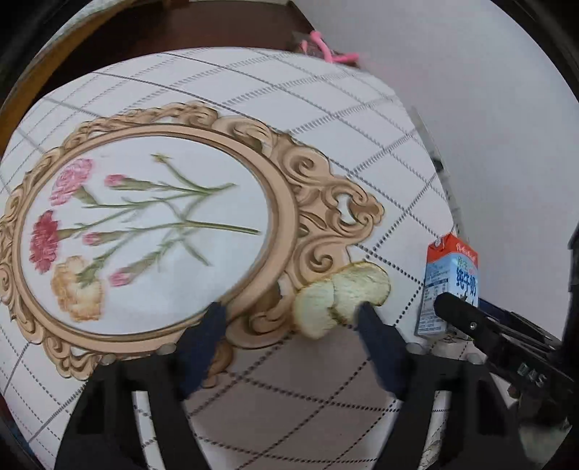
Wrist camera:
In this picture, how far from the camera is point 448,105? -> 407 millimeters
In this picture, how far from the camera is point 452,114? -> 404 millimeters
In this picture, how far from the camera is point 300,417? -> 97 millimeters
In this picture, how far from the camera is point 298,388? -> 102 millimeters
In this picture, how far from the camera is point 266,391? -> 96 millimeters
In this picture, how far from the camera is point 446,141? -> 450 millimeters
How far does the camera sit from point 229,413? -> 86 millimeters
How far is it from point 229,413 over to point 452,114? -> 722 millimeters
